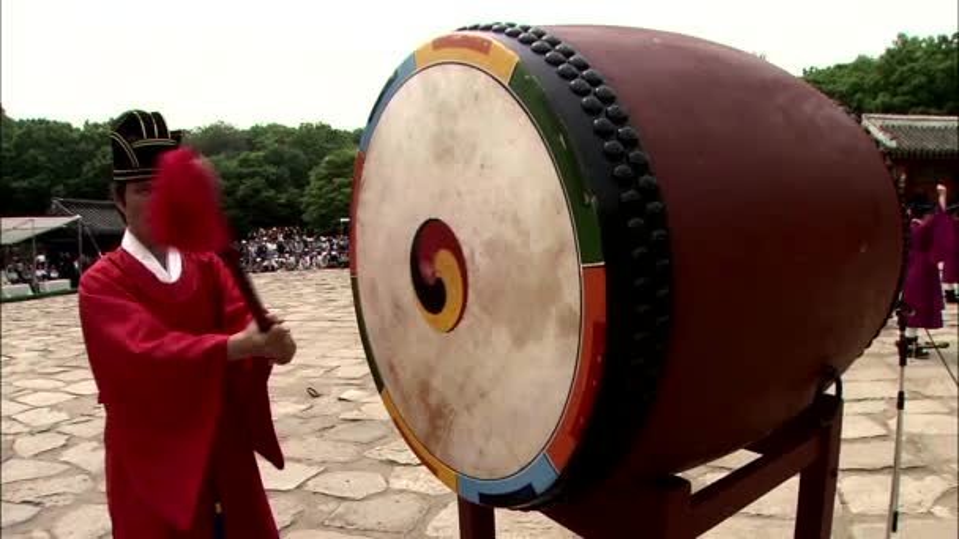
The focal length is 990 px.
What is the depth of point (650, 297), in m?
2.347
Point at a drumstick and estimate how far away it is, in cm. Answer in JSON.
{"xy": [197, 218], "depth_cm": 255.0}
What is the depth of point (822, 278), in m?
2.792
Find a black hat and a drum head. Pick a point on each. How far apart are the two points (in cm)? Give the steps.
Black hat: pixel (141, 144), depth: about 299.2 cm
Drum head: pixel (475, 278), depth: about 268.6 cm
Difference in the image plane: about 109.2 cm
Depth difference = 299.2 - 268.6 = 30.6 cm
Distance = sqrt(difference in the image plane^2 + depth difference^2) = sqrt(109.2^2 + 30.6^2) = 113.4 cm
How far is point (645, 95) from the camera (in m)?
2.491
